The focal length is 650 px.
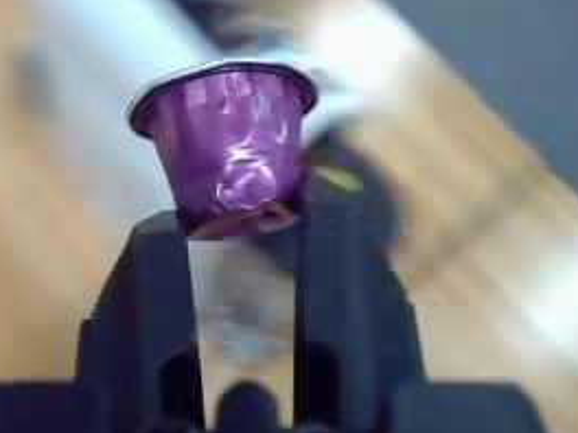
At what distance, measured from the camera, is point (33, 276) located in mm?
466

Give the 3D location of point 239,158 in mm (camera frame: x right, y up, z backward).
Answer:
(-8, 10, -108)

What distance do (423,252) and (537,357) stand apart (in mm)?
129

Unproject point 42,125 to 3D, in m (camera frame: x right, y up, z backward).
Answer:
(-0.204, 0.075, -0.527)

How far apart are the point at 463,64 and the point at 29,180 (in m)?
1.60

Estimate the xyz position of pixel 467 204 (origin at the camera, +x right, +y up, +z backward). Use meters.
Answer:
(0.167, 0.011, -0.628)

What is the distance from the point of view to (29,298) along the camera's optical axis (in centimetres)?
45.6

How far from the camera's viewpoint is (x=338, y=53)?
2.208 ft

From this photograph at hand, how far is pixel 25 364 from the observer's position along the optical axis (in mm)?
435

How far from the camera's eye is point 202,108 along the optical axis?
0.365ft

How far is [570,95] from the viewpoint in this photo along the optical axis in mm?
1959

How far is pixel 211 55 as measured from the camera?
33.9cm

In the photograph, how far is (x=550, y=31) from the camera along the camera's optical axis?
6.833 ft

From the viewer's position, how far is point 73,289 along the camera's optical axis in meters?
0.47

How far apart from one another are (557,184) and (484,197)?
91 millimetres

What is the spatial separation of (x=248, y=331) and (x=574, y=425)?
0.30 m
